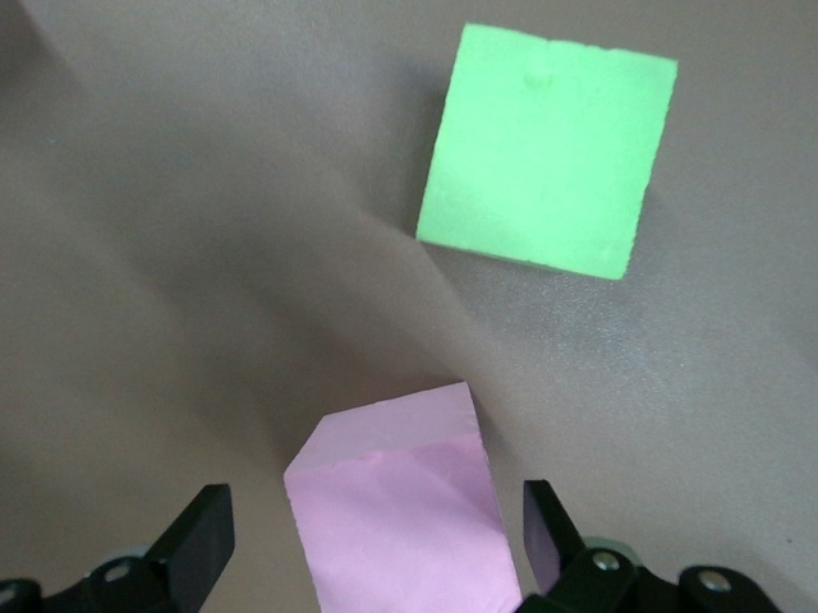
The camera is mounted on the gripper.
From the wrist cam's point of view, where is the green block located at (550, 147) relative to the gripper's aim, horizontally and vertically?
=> right by 0.048 m, up by 0.106 m
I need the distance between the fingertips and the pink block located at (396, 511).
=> ~0.021 m
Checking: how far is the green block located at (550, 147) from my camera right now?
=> ~0.134 m
